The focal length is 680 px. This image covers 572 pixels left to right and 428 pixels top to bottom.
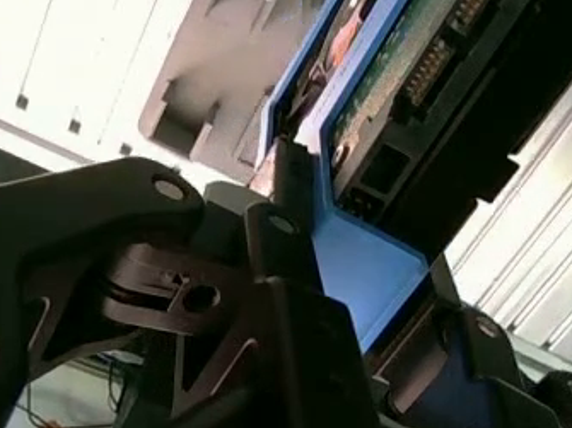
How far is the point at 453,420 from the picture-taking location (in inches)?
4.18

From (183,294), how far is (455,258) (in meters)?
0.467

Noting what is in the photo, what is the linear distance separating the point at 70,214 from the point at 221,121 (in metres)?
0.400

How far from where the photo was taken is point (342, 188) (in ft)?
0.455

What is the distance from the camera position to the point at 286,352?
0.083 meters

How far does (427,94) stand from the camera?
0.425ft

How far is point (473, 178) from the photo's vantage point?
0.132 m

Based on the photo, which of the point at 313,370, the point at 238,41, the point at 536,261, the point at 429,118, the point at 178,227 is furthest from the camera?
the point at 536,261

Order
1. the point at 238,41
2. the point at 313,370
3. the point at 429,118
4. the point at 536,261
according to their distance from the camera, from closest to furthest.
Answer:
the point at 313,370, the point at 429,118, the point at 238,41, the point at 536,261

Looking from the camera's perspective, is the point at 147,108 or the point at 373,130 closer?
the point at 373,130

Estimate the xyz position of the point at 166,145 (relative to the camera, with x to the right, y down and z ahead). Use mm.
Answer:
(-80, -45, 459)

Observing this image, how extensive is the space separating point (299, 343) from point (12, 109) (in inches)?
18.36

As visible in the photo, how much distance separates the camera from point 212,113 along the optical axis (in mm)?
482

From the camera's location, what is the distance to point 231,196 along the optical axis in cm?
12.7

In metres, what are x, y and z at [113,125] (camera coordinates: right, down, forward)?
(-0.125, -0.064, 0.501)

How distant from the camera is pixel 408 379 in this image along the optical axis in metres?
0.127

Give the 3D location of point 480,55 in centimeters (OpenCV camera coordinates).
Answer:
(3.5, -2.9, 12.4)

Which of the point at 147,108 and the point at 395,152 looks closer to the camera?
the point at 395,152

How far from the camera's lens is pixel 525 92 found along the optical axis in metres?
0.126

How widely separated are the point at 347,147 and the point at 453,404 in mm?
63

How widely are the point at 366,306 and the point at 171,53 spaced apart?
0.367 metres

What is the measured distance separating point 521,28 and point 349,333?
67mm

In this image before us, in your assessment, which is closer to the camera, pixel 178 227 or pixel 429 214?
pixel 178 227
